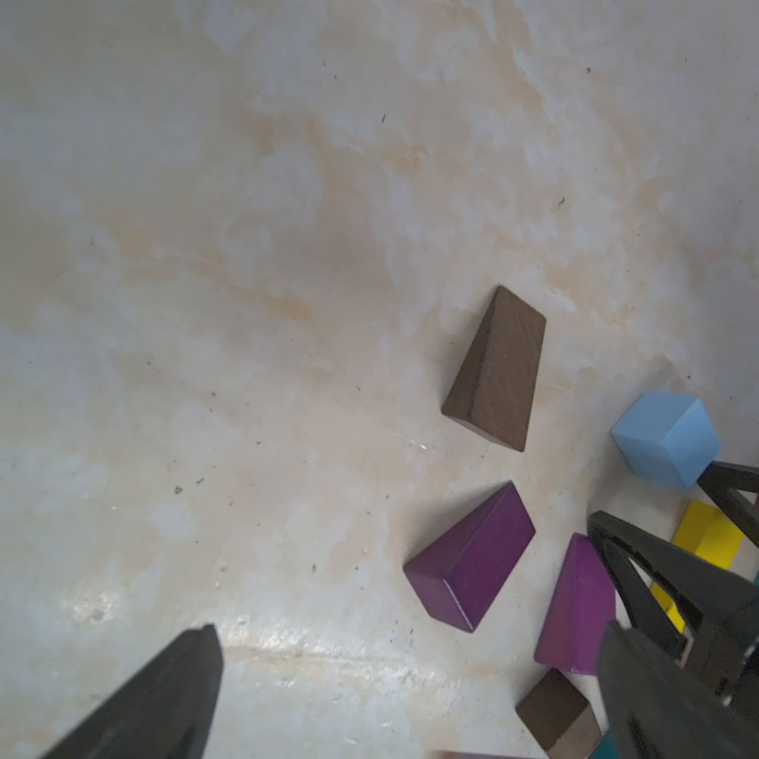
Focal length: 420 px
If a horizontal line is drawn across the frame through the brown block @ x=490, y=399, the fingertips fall below it.
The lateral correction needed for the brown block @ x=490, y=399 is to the right.
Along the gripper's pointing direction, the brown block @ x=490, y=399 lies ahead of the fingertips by 9 centimeters.
